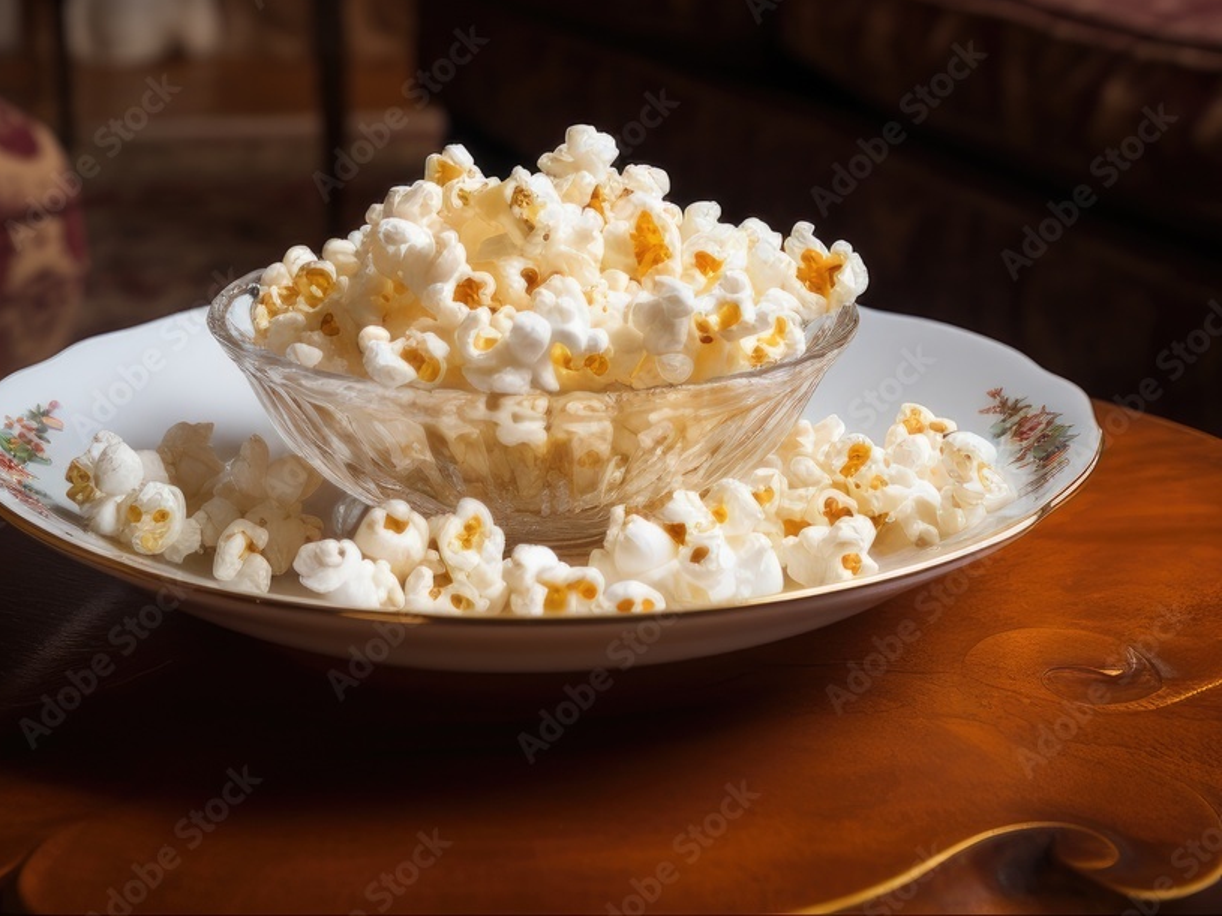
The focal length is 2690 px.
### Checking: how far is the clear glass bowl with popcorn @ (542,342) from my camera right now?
The clear glass bowl with popcorn @ (542,342) has a depth from the camera of 59.6 centimetres.

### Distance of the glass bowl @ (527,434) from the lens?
The estimated depth of the glass bowl @ (527,434) from the camera is 60.2 centimetres.

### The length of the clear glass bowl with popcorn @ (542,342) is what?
Physically, the clear glass bowl with popcorn @ (542,342) is about 14.7 centimetres in length.

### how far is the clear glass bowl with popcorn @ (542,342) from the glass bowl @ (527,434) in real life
The real-world distance between the glass bowl @ (527,434) and the clear glass bowl with popcorn @ (542,342) is approximately 2.2 centimetres.

